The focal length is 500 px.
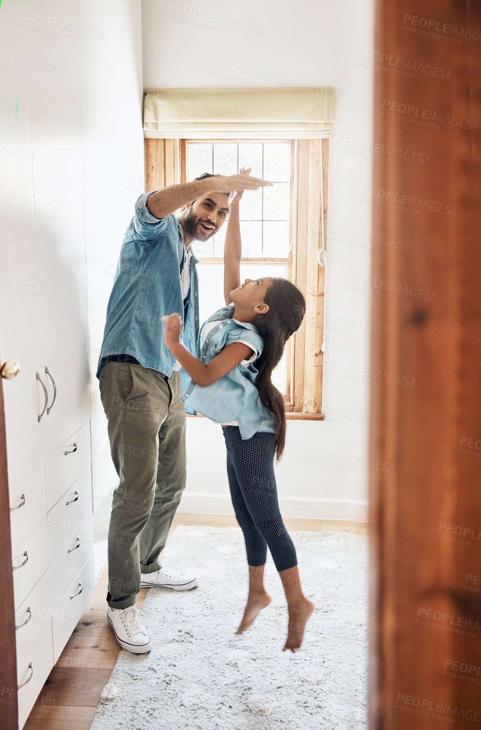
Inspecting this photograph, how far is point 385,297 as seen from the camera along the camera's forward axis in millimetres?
448

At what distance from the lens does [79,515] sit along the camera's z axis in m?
1.78

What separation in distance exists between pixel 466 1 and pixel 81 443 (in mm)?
1678

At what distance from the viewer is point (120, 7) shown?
2.21m

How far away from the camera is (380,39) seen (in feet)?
1.44

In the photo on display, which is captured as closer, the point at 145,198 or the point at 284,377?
the point at 145,198

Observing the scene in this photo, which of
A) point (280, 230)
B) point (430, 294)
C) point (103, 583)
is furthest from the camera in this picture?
point (280, 230)

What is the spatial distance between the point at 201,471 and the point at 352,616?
114 cm

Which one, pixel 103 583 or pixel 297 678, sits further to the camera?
pixel 103 583

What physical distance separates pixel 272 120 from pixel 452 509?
2.43 m

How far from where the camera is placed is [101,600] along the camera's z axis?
2.04 metres

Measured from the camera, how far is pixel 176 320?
59.1 inches

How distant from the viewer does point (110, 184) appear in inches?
83.4

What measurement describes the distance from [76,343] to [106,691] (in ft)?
3.63

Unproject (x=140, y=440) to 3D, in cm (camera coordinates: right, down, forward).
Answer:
(-34, 26, 172)

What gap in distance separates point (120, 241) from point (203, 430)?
1.10 metres

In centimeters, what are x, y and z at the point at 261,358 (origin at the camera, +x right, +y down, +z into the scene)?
(7, -2, 167)

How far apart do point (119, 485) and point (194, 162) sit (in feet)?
5.90

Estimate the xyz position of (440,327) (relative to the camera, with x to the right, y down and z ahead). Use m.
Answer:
(0.18, -0.03, 0.46)

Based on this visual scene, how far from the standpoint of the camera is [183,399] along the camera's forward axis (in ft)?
6.07

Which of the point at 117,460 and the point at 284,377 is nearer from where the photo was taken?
the point at 117,460

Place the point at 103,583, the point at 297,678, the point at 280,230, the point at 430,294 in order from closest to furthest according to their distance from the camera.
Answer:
the point at 430,294
the point at 297,678
the point at 103,583
the point at 280,230

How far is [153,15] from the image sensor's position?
2525 millimetres
